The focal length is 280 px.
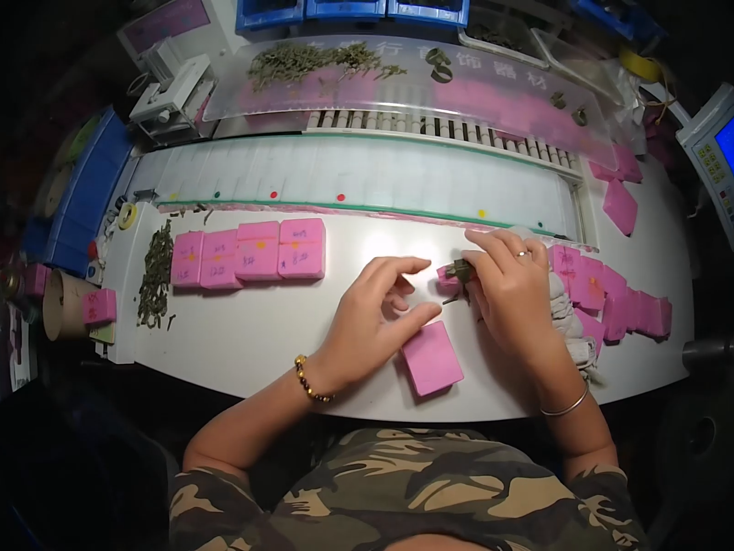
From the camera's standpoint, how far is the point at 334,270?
349 mm

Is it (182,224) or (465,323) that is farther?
(182,224)

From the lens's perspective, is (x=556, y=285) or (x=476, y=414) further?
(x=476, y=414)

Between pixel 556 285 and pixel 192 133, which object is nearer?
pixel 556 285

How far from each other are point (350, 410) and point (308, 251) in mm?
199

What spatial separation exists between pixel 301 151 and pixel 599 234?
50.9cm

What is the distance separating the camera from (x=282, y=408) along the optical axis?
0.233 m

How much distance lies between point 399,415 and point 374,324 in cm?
15.1

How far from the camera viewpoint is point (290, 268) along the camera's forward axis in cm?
32.0

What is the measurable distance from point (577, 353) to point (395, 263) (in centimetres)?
23.9

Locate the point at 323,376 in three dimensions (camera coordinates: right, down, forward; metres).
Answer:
(-0.039, 0.089, 0.235)

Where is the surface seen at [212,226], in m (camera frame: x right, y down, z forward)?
(-0.227, -0.072, 0.363)

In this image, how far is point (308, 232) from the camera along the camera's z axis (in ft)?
1.071

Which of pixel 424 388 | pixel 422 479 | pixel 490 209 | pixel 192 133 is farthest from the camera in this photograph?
pixel 192 133

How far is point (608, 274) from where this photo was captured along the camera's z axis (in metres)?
0.318

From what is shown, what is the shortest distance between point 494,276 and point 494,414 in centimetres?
19.7

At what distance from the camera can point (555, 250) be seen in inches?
12.80

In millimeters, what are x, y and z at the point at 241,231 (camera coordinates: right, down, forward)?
(-157, -55, 324)

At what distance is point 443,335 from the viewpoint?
11.76 inches

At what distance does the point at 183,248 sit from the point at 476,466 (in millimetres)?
426

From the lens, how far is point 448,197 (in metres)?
0.361

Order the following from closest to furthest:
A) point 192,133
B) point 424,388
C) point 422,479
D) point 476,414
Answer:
point 422,479, point 424,388, point 476,414, point 192,133

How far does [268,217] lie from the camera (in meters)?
0.364
